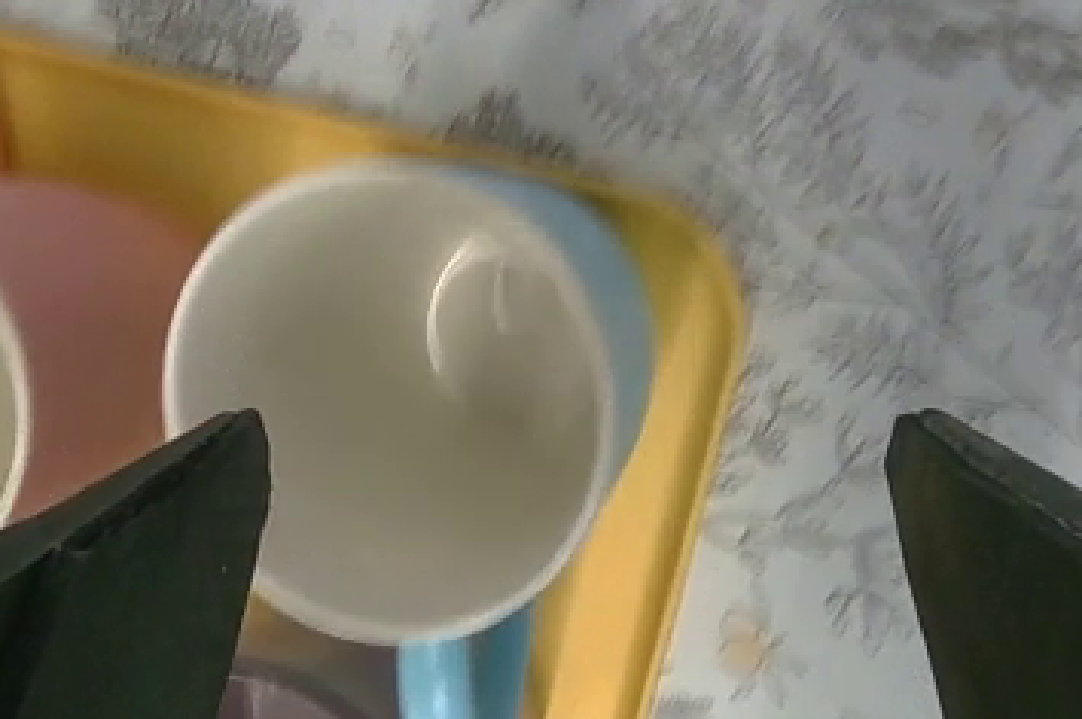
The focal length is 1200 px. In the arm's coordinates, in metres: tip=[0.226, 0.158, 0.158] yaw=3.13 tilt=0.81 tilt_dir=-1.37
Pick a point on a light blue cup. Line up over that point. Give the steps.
Light blue cup: pixel (434, 327)
Going straight down, the gripper lands at: (713, 317)
Error right in the picture ≈ -0.069 m
Error up in the picture ≈ -0.004 m
Picture right, in the arm's axes = (cos(yaw), sin(yaw)) = (cos(3.13), sin(3.13)) = (-1.000, 0.012)
Picture up, in the arm's axes = (-sin(yaw), cos(yaw)) = (-0.012, -1.000)
Move = error right × picture right + error up × picture up = -0.069 × (-1.000, 0.012) + (-0.004) × (-0.012, -1.000) = (0.069, 0.003) m
Target = tip + move = (0.226, 0.158) + (0.069, 0.003) = (0.295, 0.161) m
Distance to move = √(0.069² + 0.003²) = 0.069 m
Lined up to begin with (within 0.02 m)? 0.069 ≥ 0.02, so no
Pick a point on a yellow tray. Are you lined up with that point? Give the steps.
Yellow tray: pixel (178, 144)
Going straight down, the gripper lands at: (713, 317)
Error right in the picture ≈ -0.143 m
Error up in the picture ≈ 0.042 m
Picture right, in the arm's axes = (cos(yaw), sin(yaw)) = (cos(3.13), sin(3.13)) = (-1.000, 0.012)
Picture up, in the arm's axes = (-sin(yaw), cos(yaw)) = (-0.012, -1.000)
Move = error right × picture right + error up × picture up = -0.143 × (-1.000, 0.012) + 0.042 × (-0.012, -1.000) = (0.142, -0.044) m
Target = tip + move = (0.226, 0.158) + (0.142, -0.044) = (0.368, 0.114) m
Distance to move = √(0.142² + (-0.044)²) = 0.149 m
Lined up (within 0.02 m)? 0.149 ≥ 0.02, so no
